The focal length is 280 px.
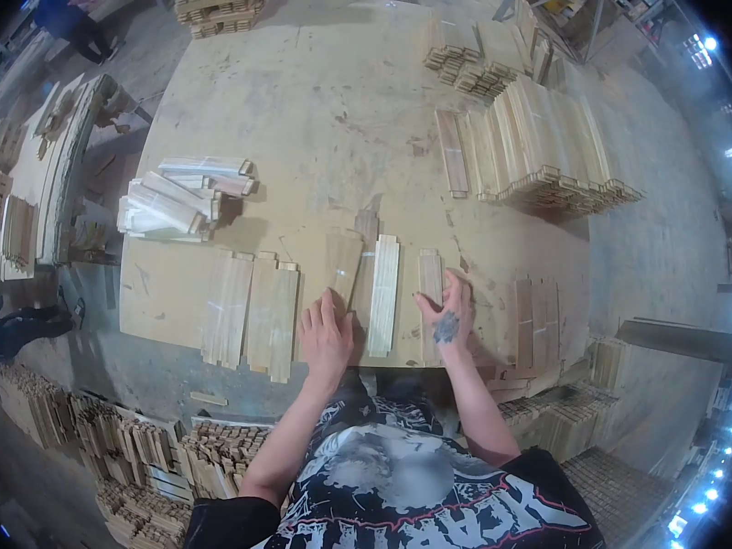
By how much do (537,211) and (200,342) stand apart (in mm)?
841

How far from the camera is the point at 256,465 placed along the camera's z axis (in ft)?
1.103

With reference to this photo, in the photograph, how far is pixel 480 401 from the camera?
404mm

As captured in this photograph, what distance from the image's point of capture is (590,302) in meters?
1.496

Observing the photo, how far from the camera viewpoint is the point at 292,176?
55.1cm

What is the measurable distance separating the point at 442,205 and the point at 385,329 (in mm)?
288

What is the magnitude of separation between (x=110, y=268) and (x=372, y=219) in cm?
166.9

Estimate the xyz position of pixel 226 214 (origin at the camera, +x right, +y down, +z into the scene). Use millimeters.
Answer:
(-292, -129, 533)

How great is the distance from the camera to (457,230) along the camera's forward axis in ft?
1.913

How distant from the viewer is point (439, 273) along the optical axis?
1.871ft

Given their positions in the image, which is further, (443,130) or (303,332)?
(443,130)

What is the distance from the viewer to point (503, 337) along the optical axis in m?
0.585

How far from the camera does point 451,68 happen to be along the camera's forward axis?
1.794 feet

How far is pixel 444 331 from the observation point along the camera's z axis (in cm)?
48.4

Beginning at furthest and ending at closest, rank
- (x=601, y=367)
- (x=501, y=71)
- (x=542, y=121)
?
(x=601, y=367), (x=501, y=71), (x=542, y=121)

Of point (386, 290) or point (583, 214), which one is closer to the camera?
point (386, 290)

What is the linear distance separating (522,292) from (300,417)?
1.780 ft

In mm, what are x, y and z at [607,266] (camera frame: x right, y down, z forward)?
(1905, -71, 1604)

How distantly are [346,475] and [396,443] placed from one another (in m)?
0.104

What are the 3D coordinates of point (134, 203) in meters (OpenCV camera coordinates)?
(-0.504, -0.161, 0.445)

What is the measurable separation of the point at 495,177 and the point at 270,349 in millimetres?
621

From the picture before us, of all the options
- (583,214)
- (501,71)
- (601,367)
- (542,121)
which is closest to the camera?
(542,121)

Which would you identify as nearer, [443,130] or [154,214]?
[154,214]
